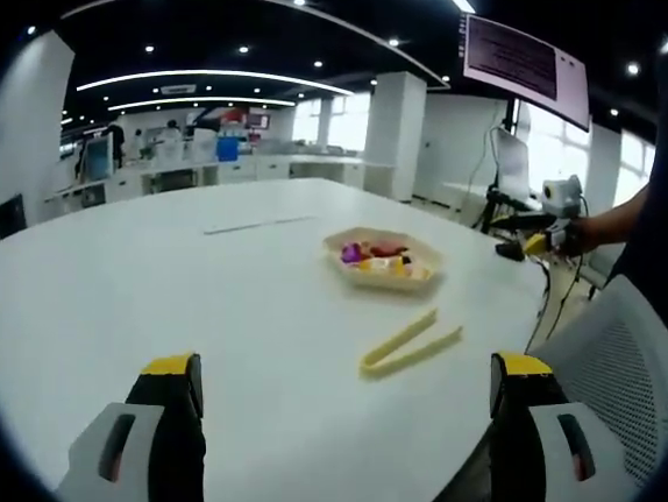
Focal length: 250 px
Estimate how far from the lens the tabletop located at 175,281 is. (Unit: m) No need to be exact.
approx. 0.32 m
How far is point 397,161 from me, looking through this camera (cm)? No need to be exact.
approx. 412 cm
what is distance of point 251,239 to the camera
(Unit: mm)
approx. 497 mm
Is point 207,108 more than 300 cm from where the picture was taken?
yes
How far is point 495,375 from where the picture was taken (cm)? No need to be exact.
approx. 9 cm
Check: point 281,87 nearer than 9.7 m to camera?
yes
